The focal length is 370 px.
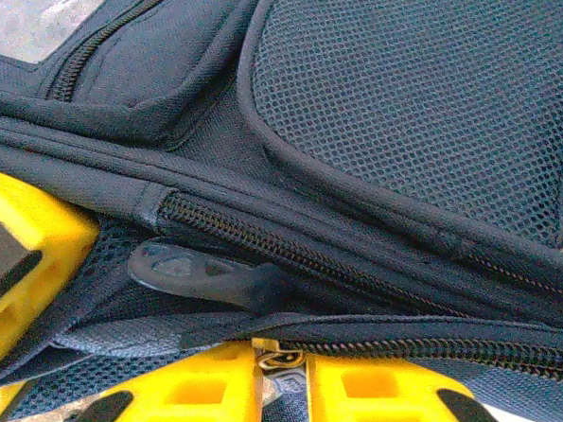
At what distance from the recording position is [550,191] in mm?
98

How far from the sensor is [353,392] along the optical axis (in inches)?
2.82

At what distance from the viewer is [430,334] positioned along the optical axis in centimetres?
7.5

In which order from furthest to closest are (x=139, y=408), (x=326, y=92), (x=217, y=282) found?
(x=326, y=92), (x=217, y=282), (x=139, y=408)

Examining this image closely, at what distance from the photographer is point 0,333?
0.231 feet

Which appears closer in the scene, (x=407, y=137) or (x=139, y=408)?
(x=139, y=408)

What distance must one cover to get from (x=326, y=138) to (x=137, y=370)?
0.081 metres

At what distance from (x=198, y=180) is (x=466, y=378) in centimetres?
8.5

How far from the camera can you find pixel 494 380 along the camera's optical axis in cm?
9.2

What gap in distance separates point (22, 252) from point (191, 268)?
3.3 centimetres

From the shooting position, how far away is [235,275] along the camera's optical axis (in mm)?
83

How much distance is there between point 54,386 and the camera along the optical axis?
10.1 centimetres

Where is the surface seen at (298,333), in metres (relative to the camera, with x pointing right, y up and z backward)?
(0.004, -0.025, -0.077)

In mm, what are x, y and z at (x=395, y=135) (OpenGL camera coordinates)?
(31, 21, -101)

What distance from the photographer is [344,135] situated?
100mm

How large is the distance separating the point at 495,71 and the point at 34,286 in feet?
0.431

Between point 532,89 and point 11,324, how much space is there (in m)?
0.143

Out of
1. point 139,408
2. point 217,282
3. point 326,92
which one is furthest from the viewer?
point 326,92

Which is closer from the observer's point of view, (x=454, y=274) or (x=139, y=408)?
(x=139, y=408)

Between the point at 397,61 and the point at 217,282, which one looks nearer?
the point at 217,282

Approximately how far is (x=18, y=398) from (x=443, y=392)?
0.317 ft

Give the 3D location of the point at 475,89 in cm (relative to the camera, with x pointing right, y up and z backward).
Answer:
(5.6, 3.5, -10.7)

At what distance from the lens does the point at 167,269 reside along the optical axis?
3.26 inches
